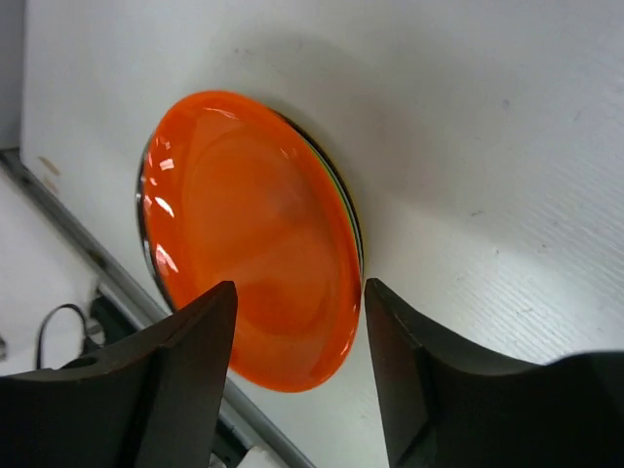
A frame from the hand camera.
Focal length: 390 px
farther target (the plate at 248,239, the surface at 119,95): The surface at 119,95
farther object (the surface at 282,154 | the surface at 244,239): The surface at 244,239
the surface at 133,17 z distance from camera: 23.5 cm
